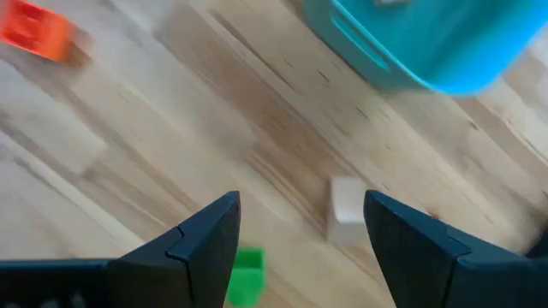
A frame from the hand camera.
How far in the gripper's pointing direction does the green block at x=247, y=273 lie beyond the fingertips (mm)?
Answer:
It's 64 mm.
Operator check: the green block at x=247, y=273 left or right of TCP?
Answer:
Should be left.
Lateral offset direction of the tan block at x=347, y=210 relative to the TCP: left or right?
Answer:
Right for the tan block at x=347, y=210.
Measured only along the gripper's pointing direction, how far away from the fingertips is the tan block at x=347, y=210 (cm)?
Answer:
10 cm forward.
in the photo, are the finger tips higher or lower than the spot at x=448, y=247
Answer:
In the photo, the finger tips appear higher than the spot at x=448, y=247.
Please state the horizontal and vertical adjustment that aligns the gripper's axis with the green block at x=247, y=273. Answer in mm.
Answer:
Move 34 mm left and 97 mm down.
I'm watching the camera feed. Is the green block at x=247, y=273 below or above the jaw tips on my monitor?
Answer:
In the picture, the green block at x=247, y=273 is below the jaw tips.
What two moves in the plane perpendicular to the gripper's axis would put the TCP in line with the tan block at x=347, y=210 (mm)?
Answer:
Move 44 mm right and 63 mm down.
